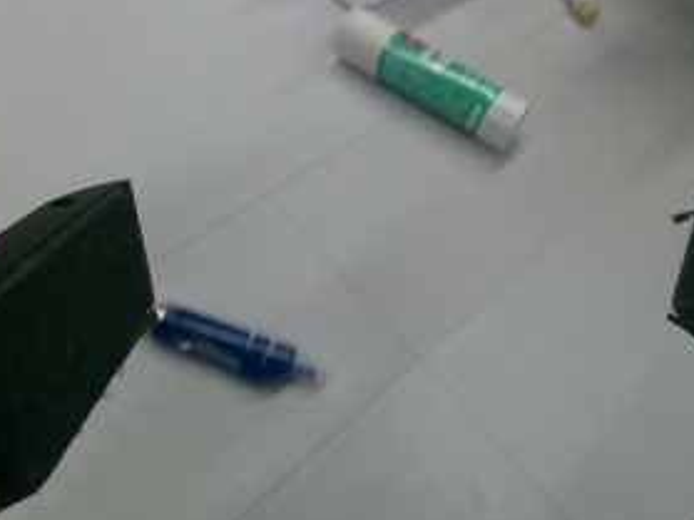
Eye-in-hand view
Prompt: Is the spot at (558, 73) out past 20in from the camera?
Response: Nope

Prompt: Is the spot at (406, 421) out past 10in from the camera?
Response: Nope

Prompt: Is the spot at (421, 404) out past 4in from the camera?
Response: Yep

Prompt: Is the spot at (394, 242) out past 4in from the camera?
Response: Yep

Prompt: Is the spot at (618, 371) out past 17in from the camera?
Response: Nope

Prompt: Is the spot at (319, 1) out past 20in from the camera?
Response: Nope

